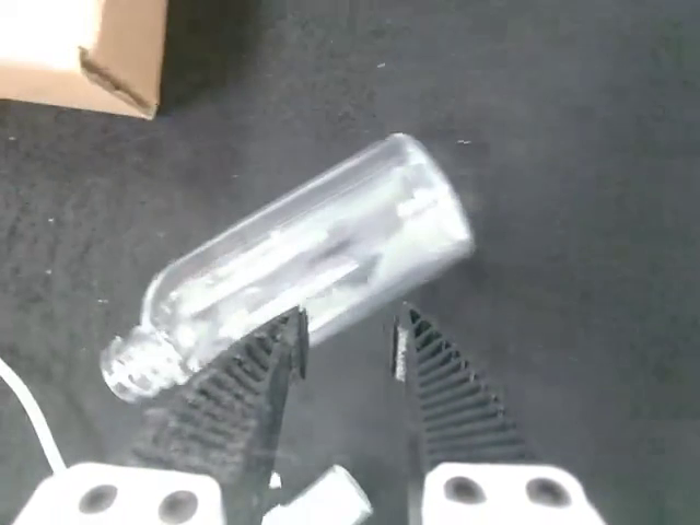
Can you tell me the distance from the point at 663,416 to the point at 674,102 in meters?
0.110

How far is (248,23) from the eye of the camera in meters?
0.164

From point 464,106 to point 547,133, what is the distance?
30 mm

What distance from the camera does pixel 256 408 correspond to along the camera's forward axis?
0.096 meters

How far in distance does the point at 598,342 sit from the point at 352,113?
0.116 meters

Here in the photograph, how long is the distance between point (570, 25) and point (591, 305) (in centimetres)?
9.5

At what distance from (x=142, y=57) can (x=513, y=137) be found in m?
0.120

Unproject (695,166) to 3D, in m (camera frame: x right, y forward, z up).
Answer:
(0.121, 0.171, 0.031)

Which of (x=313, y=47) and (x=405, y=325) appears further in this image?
(x=313, y=47)

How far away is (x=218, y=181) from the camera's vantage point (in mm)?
166

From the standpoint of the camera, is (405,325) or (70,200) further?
(70,200)

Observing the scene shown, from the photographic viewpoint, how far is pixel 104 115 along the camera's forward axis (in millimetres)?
163

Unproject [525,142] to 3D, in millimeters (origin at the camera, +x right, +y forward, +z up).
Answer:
(62, 169, 39)

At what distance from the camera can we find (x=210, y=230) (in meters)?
0.167

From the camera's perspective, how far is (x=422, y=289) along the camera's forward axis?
171mm

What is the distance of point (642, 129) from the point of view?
171 millimetres

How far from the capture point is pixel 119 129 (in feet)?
0.537

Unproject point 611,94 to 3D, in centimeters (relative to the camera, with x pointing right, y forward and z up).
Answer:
(9.1, 17.0, 5.6)

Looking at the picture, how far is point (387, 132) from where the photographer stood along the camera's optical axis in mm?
168

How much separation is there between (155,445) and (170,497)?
14 mm
